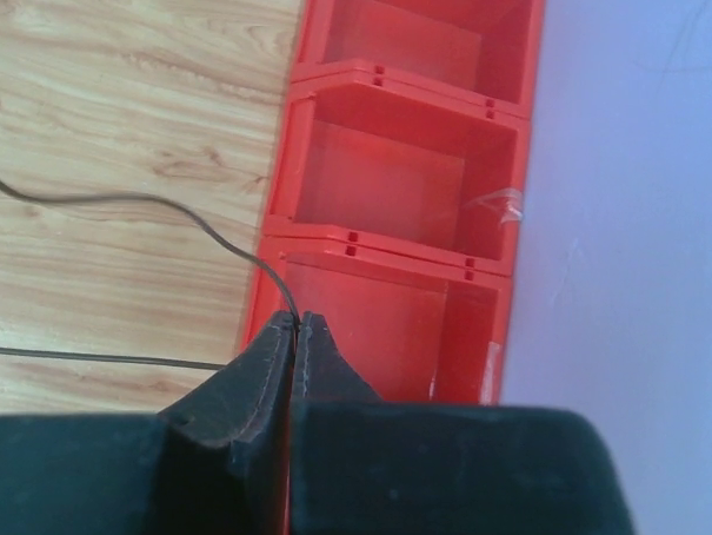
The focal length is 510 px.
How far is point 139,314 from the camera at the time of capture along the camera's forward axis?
36.7 centimetres

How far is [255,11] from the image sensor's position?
414 mm

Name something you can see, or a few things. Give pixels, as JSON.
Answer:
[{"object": "dark cable", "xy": [54, 198]}]

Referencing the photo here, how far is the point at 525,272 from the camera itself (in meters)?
0.369

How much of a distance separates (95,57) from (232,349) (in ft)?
0.819

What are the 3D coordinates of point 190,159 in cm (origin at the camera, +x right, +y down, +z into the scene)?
(-13.1, -8.5, 38.8)

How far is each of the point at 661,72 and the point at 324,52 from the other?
221 mm

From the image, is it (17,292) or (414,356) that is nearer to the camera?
(17,292)

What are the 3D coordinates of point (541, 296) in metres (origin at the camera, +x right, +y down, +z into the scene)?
(0.123, 0.019, 0.348)

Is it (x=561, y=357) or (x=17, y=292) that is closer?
(x=561, y=357)

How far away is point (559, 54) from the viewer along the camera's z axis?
378 millimetres

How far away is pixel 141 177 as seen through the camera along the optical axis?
375 millimetres

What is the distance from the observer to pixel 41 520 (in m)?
0.028

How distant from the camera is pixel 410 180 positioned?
0.441m

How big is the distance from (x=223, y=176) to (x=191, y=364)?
0.489 ft

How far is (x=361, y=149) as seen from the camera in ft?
1.412

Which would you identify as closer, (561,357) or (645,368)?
(645,368)

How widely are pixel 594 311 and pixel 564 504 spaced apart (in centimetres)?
29.7
